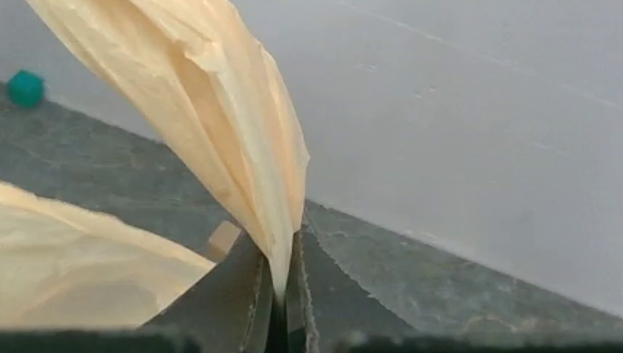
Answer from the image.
Of the point at (445, 26) and the point at (278, 250), the one nearer the lens is the point at (278, 250).
Of the point at (542, 80) and the point at (385, 262), the one nearer the lens is the point at (542, 80).
The estimated depth of the point at (391, 169) from the camera is 0.615 m.
The point at (494, 253) is at a depth of 0.664 m.
The point at (542, 80) and the point at (445, 26) are 0.091 m apart.
In this image, the depth of the point at (546, 270) is roughly 0.664 m.
